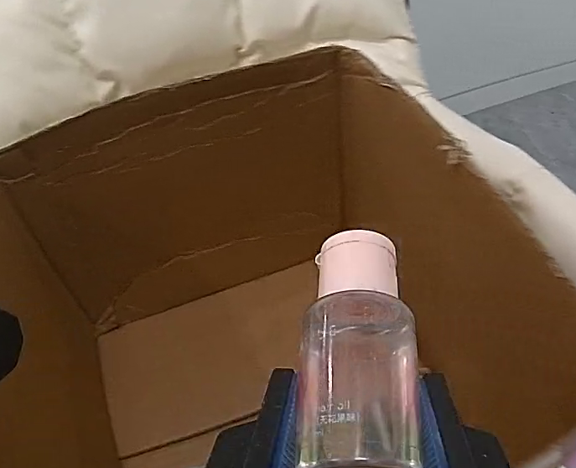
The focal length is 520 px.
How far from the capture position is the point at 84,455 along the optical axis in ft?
1.031

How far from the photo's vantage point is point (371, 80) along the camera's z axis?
32.5 centimetres

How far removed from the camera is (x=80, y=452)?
312 millimetres

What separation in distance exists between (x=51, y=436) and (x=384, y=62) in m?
0.438

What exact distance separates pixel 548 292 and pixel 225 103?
0.252 meters

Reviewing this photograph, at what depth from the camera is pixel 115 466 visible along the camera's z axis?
36.3 cm

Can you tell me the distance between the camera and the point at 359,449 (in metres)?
0.092

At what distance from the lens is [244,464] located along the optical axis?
8.3cm

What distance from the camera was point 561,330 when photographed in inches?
8.16

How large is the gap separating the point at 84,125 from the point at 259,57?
247 millimetres

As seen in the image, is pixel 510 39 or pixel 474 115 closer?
pixel 510 39

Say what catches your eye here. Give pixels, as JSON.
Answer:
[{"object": "clear bottle", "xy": [360, 397]}]

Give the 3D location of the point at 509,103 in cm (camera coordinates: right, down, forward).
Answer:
(61.8, -37.7, 133.8)

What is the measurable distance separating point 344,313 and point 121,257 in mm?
350

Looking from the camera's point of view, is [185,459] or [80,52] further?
[80,52]

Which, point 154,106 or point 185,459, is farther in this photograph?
point 185,459

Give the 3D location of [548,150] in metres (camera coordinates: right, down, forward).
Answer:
(0.656, -0.219, 1.183)

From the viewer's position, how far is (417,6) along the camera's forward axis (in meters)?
1.043
